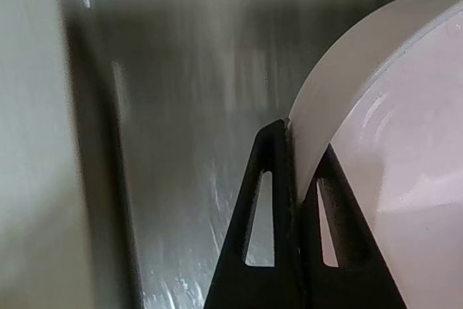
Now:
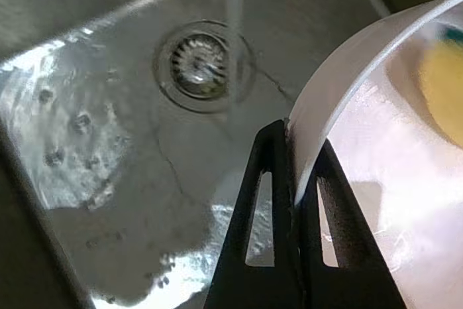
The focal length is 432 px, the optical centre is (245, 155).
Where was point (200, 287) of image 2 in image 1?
out of view
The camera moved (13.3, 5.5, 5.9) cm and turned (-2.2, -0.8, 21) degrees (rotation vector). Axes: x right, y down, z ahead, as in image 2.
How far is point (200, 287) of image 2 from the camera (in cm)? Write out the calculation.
Same point in image 1: out of view, so can't triangulate
Depth by eye ≈ 45.8 cm
